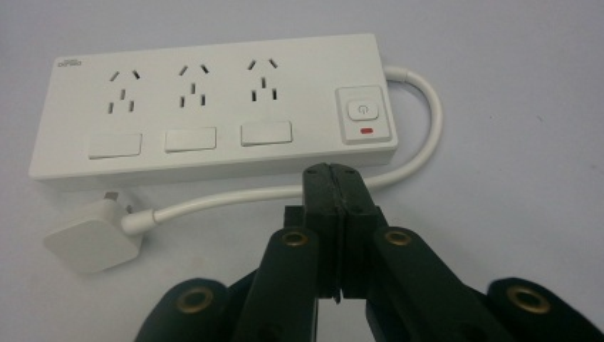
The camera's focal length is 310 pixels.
Operator: If a label said the switch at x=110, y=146 is shorter than the power strip, would the label be inaccurate?
a: no
b: yes
Robot: a
Operator: So that the arms' paths don't cross, which object should the right-hand arm in the image handle, the power button at x=363, y=110 or the power strip?
a: the power button
b: the power strip
Robot: a
Operator: To keep the power button at x=363, y=110 from colliding with the power strip, which sideways direction in the image should it not be moved, right or left?
a: left
b: right
Robot: a
Operator: When packing a bag, which of the switch or the power strip is the bulkier item to fit in?
a: the switch
b: the power strip
Robot: b
Operator: If this photo were printed on thin paper and viewed from the front, which side would the switch be on, left or right?
a: right
b: left
Robot: b
Operator: To tow the switch closer to the centre of the photo, which side of it should the rope be tied to, left or right?
a: right
b: left
Robot: a
